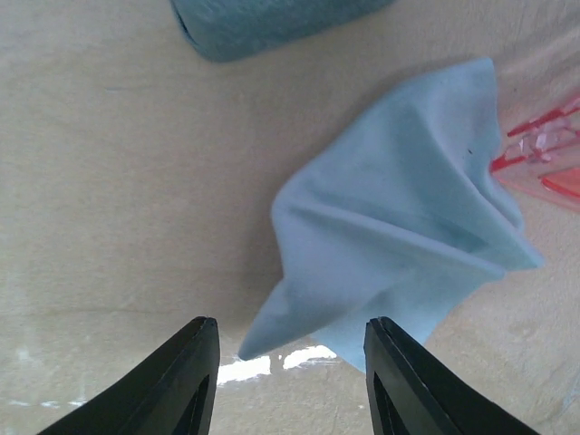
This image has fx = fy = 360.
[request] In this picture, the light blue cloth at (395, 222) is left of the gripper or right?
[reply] Going by the photo, right.
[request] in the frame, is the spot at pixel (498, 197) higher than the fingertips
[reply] Yes.
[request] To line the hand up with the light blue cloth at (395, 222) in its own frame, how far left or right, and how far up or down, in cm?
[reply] It's 3.1 centimeters to the right and 2.2 centimeters up.
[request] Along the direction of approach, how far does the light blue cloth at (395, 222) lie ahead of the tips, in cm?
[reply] 2.6 centimeters along the approach axis.
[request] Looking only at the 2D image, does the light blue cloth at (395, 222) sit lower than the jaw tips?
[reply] No.
